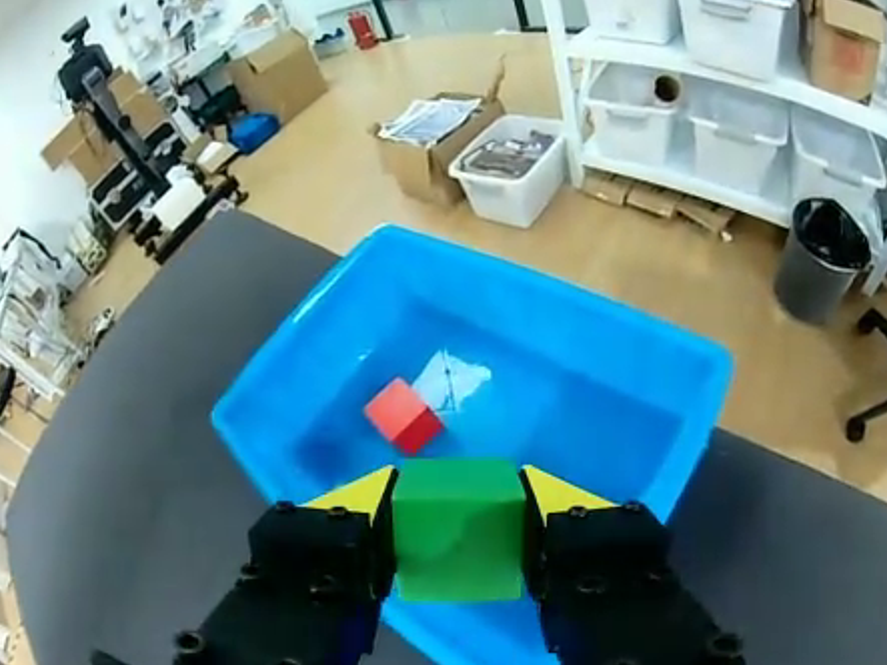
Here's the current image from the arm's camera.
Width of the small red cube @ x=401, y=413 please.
28 millimetres
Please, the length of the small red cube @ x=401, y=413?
40 millimetres
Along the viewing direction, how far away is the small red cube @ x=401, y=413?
226 millimetres
